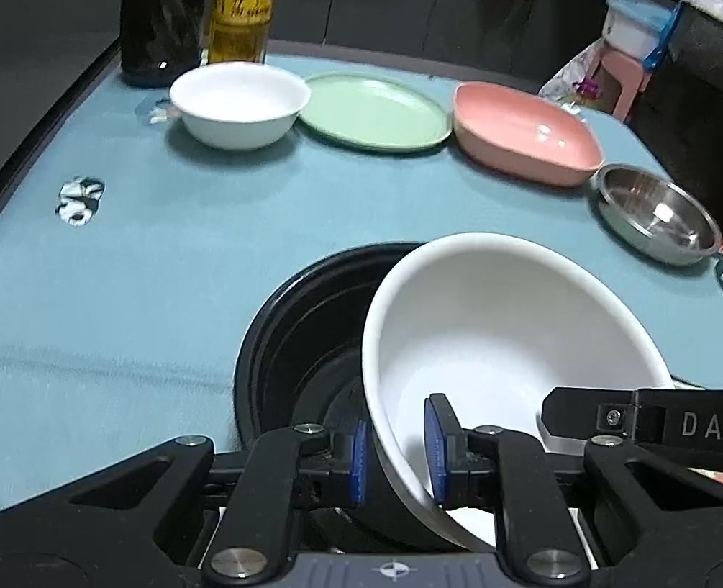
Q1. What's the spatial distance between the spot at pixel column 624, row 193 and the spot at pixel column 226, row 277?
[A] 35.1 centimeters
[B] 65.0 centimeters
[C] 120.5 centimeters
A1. A

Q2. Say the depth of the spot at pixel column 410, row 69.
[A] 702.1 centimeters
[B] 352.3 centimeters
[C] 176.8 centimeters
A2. C

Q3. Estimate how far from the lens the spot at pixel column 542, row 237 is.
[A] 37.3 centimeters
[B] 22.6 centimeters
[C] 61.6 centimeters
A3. A

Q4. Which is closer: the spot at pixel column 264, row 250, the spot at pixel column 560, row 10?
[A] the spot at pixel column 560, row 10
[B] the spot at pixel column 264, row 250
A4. B

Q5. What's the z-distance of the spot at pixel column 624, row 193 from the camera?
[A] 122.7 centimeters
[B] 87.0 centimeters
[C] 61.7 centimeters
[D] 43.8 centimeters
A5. D

